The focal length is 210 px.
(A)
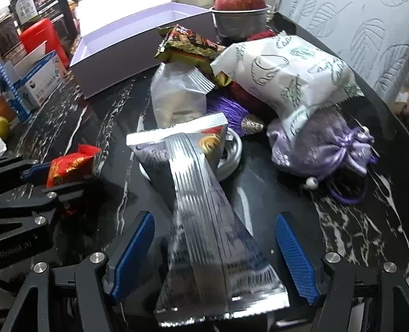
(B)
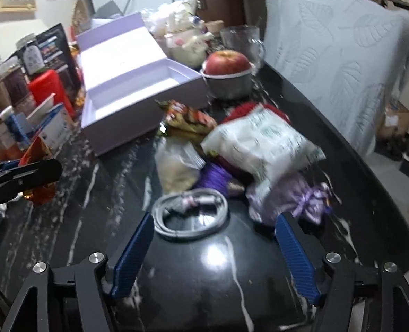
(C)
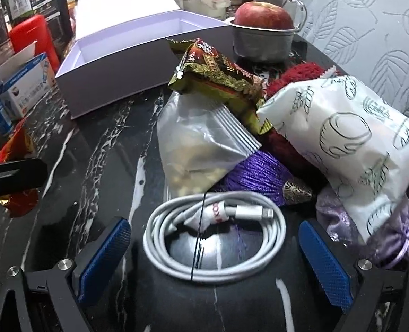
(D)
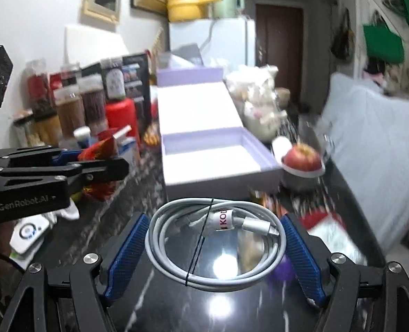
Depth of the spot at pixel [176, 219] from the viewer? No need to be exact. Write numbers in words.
one hundred twelve millimetres
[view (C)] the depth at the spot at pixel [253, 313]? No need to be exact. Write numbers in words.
eighty-seven millimetres
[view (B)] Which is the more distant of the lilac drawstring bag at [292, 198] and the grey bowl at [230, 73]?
the grey bowl
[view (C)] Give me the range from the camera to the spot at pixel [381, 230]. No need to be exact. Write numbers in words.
sixty-seven millimetres
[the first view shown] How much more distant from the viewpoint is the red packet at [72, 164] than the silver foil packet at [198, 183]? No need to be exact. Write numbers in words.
thirty-three millimetres
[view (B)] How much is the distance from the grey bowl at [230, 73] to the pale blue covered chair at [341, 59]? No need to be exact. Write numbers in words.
two hundred sixty-nine millimetres
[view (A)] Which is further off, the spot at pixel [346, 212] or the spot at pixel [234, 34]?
the spot at pixel [234, 34]
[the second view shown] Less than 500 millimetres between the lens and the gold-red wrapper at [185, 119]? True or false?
true
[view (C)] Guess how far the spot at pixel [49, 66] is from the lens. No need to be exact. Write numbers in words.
two hundred ninety-two millimetres
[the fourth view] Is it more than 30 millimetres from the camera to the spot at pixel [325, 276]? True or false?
true
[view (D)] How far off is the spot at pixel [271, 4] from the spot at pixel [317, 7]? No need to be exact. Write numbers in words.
eight hundred sixty-nine millimetres
